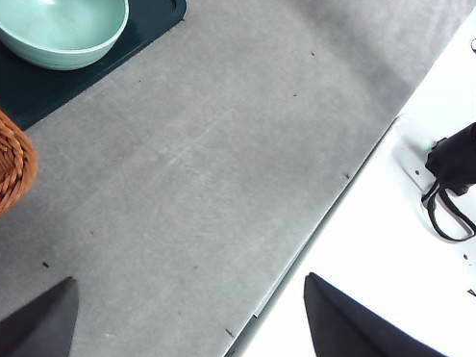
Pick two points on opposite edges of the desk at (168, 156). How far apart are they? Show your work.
True size: about 25.0 cm
Opposite edges: (83, 93), (296, 251)
Size in the image = sqrt((296 - 83)^2 + (251 - 93)^2) = 265 px
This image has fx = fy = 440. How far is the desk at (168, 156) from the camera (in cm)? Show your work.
Depth = focal length * true size / size in the image = 440 * 25.0 / 265 = 41.5 cm
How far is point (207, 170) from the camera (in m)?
0.42
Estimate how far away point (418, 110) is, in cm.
55.5
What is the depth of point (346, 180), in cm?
47.2
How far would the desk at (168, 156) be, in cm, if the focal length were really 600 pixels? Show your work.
Depth = focal length * true size / size in the image = 600 * 25.0 / 265 = 56.6 cm
